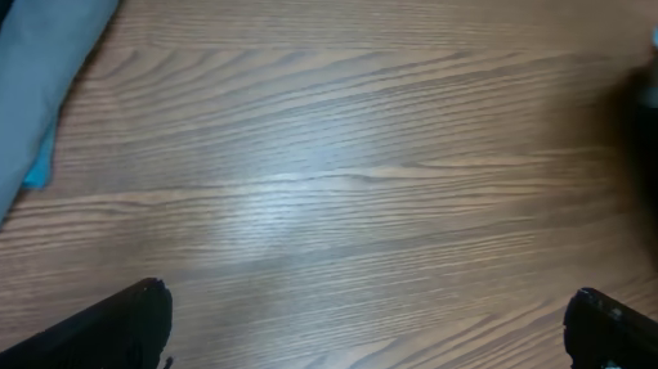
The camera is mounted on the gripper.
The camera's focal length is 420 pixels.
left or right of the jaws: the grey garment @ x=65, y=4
It's left for the grey garment @ x=65, y=4.
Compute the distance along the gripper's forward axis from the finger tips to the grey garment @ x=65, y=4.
I'd say 9.2in.
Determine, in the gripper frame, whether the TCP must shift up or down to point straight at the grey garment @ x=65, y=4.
Move up.
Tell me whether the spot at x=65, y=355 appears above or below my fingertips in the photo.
The spot at x=65, y=355 appears below the fingertips in the photo.
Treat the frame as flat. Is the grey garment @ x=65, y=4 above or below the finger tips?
The grey garment @ x=65, y=4 appears above the finger tips in the frame.
